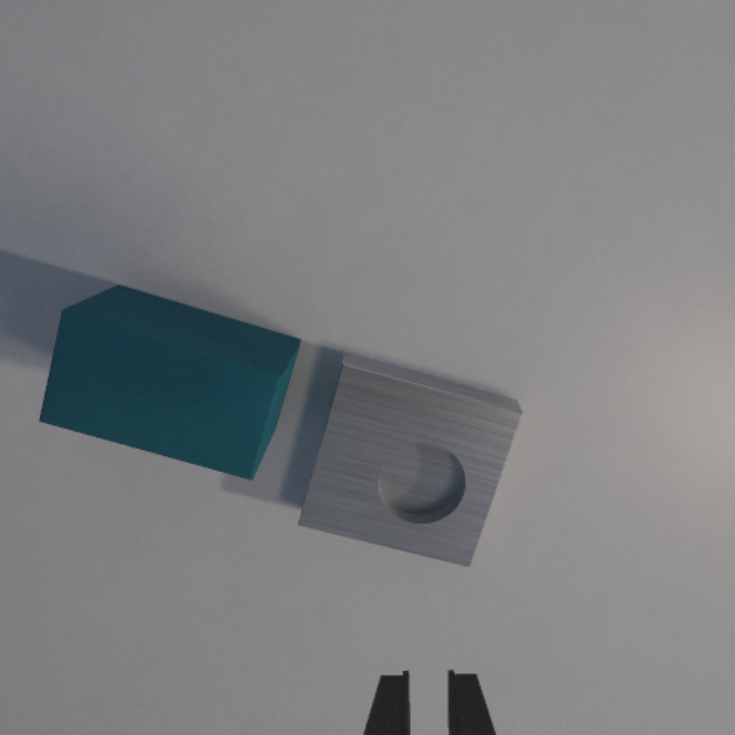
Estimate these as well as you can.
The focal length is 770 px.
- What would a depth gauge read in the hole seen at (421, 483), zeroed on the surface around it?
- Approximately 0.8 centimetres
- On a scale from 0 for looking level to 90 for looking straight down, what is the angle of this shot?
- Approximately 75°
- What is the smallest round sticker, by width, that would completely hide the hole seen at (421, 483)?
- Approximately 3.0 centimetres
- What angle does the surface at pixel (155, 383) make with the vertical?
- Approximately 90°
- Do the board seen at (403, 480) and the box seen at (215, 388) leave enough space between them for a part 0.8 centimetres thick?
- Yes
